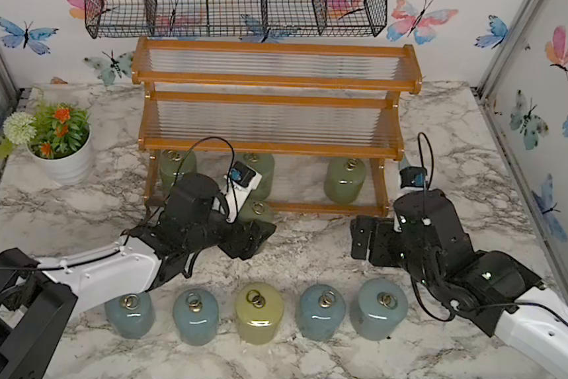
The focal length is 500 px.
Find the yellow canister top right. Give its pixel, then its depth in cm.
(260, 310), 80.5 cm
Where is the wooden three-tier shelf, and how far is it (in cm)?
(316, 127), 116.5 cm
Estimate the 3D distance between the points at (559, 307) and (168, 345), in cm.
58.7
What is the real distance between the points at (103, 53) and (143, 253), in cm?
68.0
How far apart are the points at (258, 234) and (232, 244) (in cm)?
4.4
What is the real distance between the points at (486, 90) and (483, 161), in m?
0.232
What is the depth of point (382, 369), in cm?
83.1
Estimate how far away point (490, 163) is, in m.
1.100
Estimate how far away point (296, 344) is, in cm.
85.5
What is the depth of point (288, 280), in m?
0.930
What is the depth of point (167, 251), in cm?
67.0
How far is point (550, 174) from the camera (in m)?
1.043
